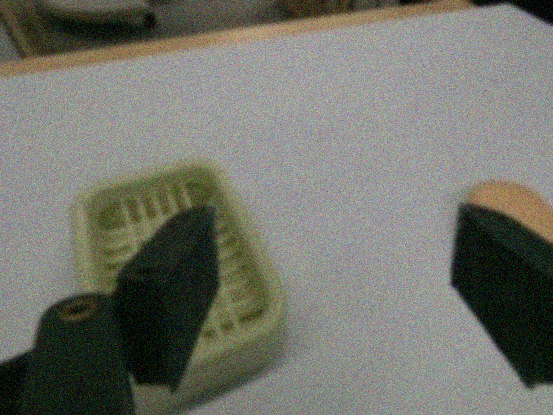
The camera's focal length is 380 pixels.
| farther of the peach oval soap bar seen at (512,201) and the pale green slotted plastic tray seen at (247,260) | peach oval soap bar |
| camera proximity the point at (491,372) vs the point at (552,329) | point at (552,329) |
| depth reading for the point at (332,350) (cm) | 18.9 |
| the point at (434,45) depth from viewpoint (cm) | 41.1 |
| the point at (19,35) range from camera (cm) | 120.7 |
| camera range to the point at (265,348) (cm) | 17.1 |
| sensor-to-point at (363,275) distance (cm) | 21.7 |
